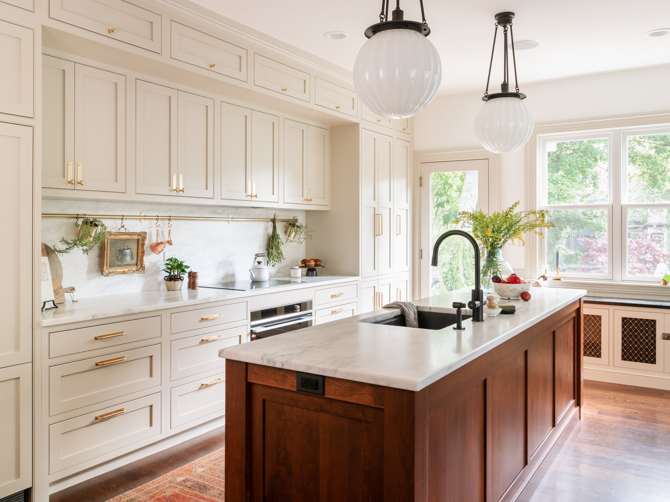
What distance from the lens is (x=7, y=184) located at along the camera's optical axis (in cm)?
234

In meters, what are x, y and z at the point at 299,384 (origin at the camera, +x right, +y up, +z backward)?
(-0.12, -0.43, -1.68)

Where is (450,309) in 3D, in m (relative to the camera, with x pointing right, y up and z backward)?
(0.62, -0.32, -2.83)

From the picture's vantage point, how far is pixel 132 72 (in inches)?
126

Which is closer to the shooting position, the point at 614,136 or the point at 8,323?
the point at 8,323

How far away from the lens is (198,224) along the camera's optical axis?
4.02m

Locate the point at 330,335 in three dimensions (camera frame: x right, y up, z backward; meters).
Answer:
(-0.02, -0.34, -2.09)

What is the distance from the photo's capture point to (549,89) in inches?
202

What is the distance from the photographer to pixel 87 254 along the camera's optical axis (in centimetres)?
326

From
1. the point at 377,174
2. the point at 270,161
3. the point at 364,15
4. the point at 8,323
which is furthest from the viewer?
the point at 377,174

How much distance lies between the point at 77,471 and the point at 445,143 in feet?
15.0

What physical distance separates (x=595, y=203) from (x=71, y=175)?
452 cm

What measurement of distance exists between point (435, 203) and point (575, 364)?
2.57 metres

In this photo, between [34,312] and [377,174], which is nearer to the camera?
[34,312]

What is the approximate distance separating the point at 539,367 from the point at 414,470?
1.58 meters

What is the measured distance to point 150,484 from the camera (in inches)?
108

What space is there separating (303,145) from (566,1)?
7.59 ft

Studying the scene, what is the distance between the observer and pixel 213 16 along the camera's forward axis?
340 cm

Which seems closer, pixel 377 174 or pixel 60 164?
pixel 60 164

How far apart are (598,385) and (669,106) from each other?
2541 mm

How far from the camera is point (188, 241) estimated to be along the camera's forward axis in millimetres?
3952

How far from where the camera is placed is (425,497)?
1533 mm

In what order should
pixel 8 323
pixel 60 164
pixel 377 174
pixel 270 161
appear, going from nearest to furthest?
pixel 8 323
pixel 60 164
pixel 270 161
pixel 377 174
